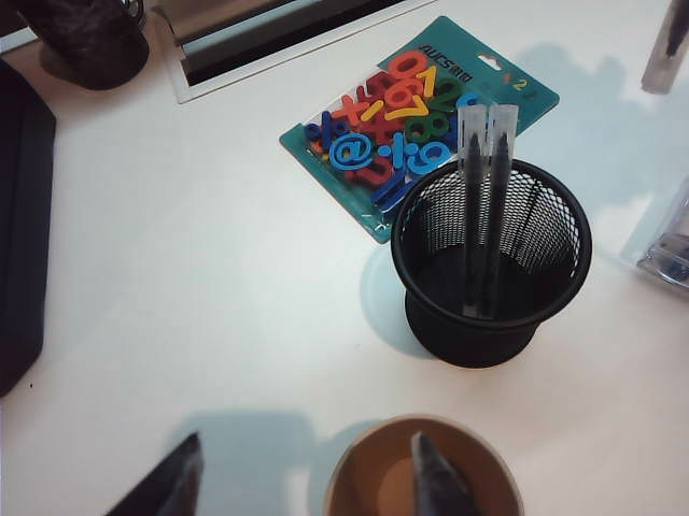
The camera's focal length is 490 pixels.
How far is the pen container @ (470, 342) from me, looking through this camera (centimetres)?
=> ~27.3 centimetres
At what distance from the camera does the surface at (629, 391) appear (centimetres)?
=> ~28.2 centimetres
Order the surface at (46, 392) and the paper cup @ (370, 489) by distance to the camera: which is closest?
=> the paper cup @ (370, 489)
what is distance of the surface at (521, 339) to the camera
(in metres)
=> ~0.290 metres
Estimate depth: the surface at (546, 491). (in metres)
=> ~0.267 metres
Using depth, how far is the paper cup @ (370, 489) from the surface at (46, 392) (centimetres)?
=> ~23.2 centimetres
